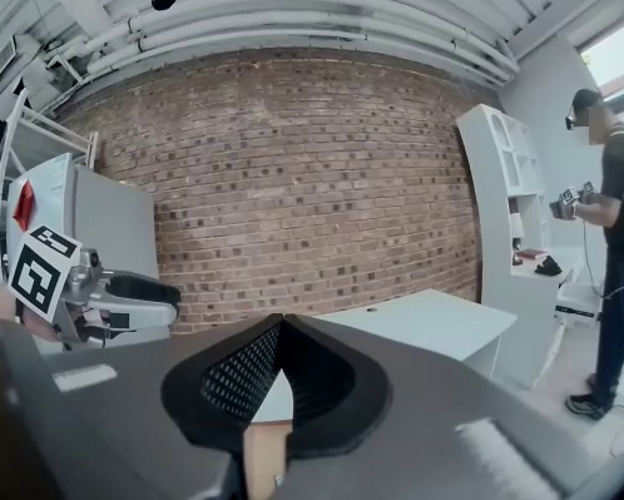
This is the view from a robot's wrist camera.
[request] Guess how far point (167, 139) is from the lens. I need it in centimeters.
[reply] 77.7 centimeters.
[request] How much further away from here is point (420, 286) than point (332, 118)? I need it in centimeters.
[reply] 18.3 centimeters.
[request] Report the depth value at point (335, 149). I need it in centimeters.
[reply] 96.1 centimeters.
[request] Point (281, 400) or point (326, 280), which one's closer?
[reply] Point (281, 400).
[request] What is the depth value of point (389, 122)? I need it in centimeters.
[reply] 100.9 centimeters.
